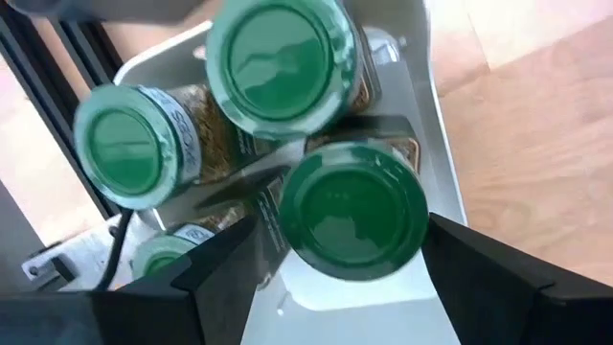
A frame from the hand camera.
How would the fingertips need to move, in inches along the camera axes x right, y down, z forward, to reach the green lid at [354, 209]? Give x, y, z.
[0.1, -0.4, -1.0]

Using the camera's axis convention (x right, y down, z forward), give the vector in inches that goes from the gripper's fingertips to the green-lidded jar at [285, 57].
[-0.6, -2.0, -1.1]

